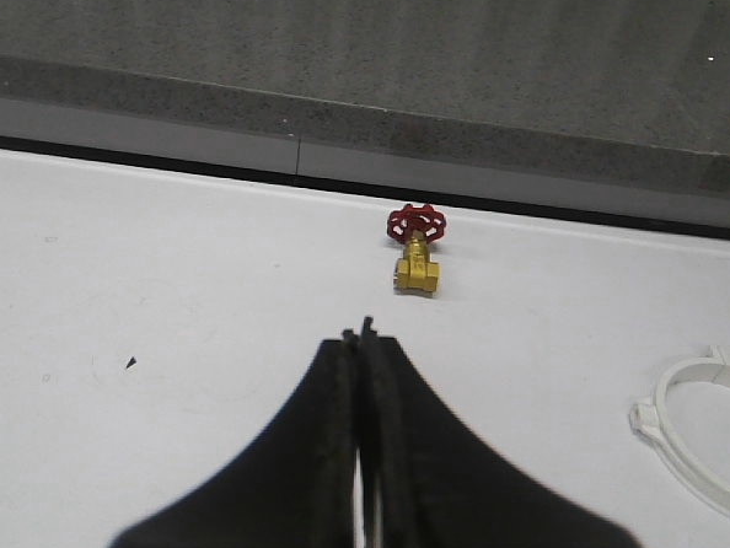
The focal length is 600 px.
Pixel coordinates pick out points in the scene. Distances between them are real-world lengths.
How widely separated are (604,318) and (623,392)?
75 millimetres

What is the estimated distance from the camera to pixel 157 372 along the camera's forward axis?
40.8 centimetres

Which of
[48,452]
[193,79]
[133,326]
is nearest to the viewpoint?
[48,452]

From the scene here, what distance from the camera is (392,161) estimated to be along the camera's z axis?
57.0 cm

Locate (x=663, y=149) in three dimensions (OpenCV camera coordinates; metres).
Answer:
(0.267, -0.112, 0.542)

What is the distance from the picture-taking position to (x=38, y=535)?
32.4cm

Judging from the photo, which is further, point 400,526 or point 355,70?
point 355,70

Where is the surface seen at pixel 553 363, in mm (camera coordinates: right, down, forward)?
(142, 67, 463)

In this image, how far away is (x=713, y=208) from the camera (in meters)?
0.59

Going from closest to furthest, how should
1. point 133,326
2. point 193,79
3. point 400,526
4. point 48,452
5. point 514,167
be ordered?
point 400,526
point 48,452
point 133,326
point 193,79
point 514,167

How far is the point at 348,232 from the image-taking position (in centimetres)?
54.8

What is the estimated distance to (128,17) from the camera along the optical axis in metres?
0.60

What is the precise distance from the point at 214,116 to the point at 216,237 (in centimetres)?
11.4

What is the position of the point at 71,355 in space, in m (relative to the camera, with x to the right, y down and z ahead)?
(-0.197, 0.055, 0.409)

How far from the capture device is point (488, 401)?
16.88 inches

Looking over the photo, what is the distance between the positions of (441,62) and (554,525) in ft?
2.03

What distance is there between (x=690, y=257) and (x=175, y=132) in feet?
1.65

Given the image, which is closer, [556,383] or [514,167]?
[556,383]

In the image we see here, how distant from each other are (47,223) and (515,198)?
426 mm

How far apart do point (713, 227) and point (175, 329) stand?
0.53 metres

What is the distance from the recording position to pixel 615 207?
59.8 cm

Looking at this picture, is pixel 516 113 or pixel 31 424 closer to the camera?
pixel 31 424

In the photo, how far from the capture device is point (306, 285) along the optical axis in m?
0.49
